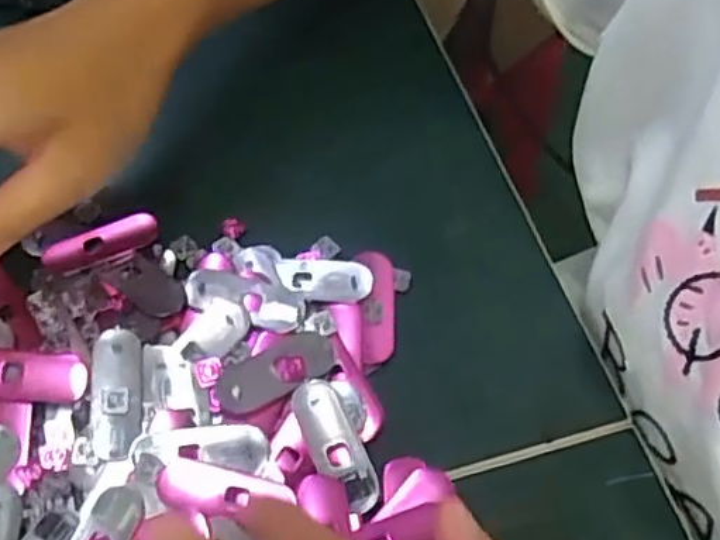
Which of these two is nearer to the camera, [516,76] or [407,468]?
[407,468]

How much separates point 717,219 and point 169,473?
198 millimetres

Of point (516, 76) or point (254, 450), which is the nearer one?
point (254, 450)

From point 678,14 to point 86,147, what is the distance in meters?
0.204

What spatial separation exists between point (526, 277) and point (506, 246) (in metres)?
0.016

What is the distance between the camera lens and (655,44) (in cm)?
30.0

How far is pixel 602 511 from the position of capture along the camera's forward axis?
0.973ft

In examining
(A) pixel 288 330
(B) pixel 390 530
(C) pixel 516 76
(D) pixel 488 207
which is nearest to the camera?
(B) pixel 390 530

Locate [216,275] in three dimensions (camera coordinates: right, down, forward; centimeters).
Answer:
(-5.8, 0.3, 31.5)

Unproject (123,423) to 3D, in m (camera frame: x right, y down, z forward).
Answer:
(-0.087, 0.057, 0.279)

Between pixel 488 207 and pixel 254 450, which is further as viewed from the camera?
pixel 488 207

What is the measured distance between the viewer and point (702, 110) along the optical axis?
0.903 feet

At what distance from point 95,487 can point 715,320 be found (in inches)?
8.43

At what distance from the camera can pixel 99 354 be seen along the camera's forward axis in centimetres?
29.1

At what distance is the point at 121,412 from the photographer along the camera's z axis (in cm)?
28.1

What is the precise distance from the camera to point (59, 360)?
11.39 inches

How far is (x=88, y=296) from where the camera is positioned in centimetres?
31.1

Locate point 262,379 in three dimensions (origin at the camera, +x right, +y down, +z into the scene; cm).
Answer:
(-3.7, 4.1, 28.9)

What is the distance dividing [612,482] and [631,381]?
1.56 inches

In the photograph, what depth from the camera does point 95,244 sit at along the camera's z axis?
327 millimetres

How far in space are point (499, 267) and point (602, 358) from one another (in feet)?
0.191

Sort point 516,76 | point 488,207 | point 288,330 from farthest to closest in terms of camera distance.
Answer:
point 516,76 → point 488,207 → point 288,330

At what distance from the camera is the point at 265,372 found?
29.1 centimetres
